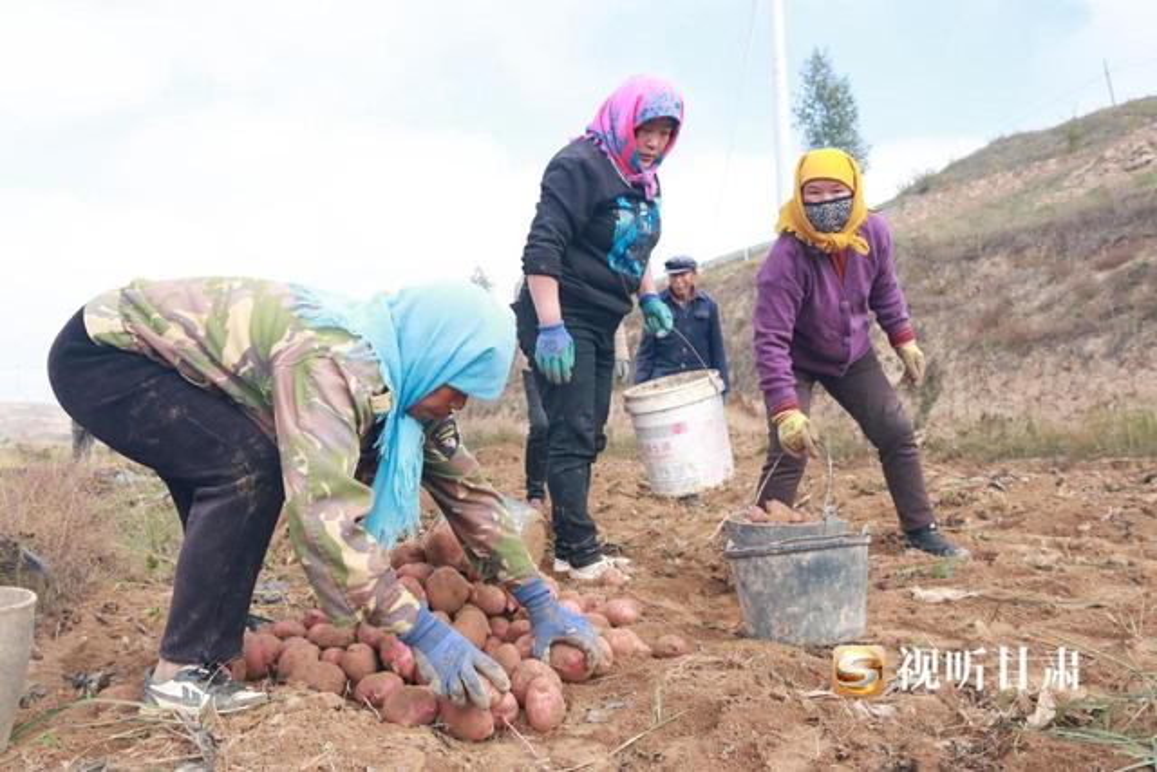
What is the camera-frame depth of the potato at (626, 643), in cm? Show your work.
Edge pixels: (603, 631), (649, 652)
Real size parallel to the image plane ≈ 14.8 cm
Size in pixels = √((649 - 603)² + (652 - 631)²) = 51 px
Focal length ≈ 980 px
Distance = focal length · real size / size in pixels = 980 · 14.8 / 51 = 284.4 cm
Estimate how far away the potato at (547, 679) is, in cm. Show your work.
Edge pixels: (510, 680), (561, 680)
Real size parallel to the image plane ≈ 13.0 cm
Size in pixels = 561 - 510 = 51 px
Distance = focal length · real size / size in pixels = 980 · 13.0 / 51 = 249.8 cm
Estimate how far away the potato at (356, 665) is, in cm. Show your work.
Edge pixels: (341, 668), (374, 650)
Real size parallel to the image plane ≈ 9.9 cm
Size in pixels = √((374 - 341)² + (668 - 650)²) = 38 px
Distance = focal length · real size / size in pixels = 980 · 9.9 / 38 = 255.3 cm
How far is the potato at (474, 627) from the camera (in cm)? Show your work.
Edge pixels: (455, 613), (487, 641)
Real size parallel to the image plane ≈ 12.0 cm
Size in pixels = √((487 - 455)² + (641 - 613)²) = 43 px
Distance = focal length · real size / size in pixels = 980 · 12.0 / 43 = 273.5 cm
